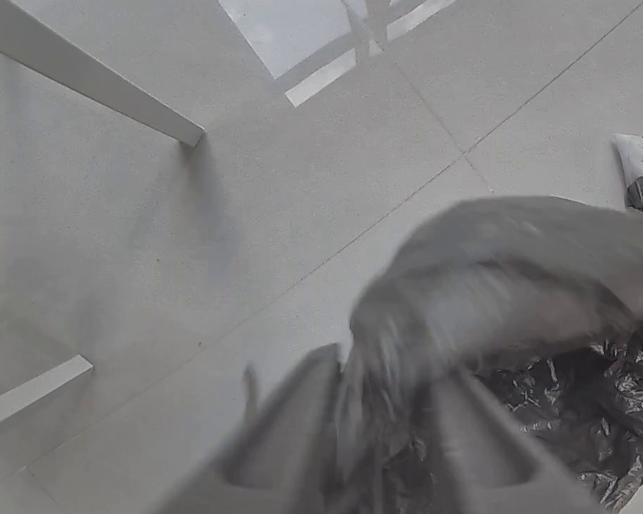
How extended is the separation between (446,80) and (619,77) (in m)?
0.273

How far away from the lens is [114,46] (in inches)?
15.29

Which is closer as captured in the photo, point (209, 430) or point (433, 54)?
point (433, 54)

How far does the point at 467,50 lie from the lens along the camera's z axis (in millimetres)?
376

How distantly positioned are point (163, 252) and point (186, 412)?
0.198 meters

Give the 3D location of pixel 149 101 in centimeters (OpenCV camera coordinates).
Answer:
(-14.9, -12.3, 27.8)

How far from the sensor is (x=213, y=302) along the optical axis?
42.6 cm

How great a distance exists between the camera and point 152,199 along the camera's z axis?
0.412 m

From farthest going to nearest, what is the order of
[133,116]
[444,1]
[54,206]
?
[54,206] > [444,1] > [133,116]

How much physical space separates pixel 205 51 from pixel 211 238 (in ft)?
0.730

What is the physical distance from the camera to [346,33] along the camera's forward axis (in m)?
0.379

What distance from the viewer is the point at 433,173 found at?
0.398m

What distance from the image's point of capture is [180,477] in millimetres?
460

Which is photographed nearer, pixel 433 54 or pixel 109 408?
pixel 433 54

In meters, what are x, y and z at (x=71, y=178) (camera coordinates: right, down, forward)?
(-0.316, -0.081, 0.412)

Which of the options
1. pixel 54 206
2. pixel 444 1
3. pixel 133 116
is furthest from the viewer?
pixel 54 206

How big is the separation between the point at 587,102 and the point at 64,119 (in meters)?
0.691

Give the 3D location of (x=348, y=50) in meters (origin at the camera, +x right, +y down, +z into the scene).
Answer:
(0.028, -0.239, 0.382)

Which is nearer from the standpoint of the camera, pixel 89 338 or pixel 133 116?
pixel 133 116

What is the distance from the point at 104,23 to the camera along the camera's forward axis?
1.261ft

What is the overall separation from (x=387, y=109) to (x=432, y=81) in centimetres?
6.6

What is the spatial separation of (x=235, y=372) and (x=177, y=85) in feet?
1.129

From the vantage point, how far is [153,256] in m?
0.422
